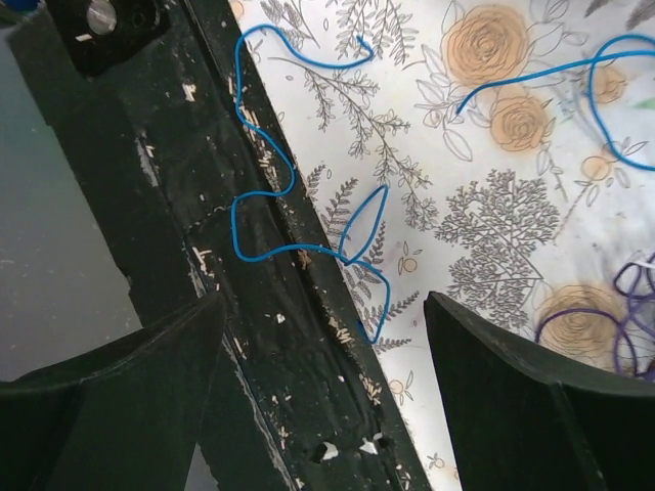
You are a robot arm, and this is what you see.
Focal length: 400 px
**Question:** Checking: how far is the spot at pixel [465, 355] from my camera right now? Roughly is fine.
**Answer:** The spot at pixel [465, 355] sits about 11 cm away.

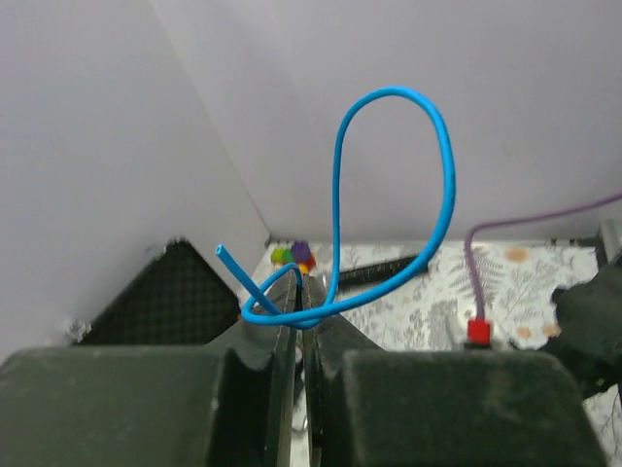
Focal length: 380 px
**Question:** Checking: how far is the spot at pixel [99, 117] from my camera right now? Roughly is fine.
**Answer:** The spot at pixel [99, 117] sits about 65 cm away.

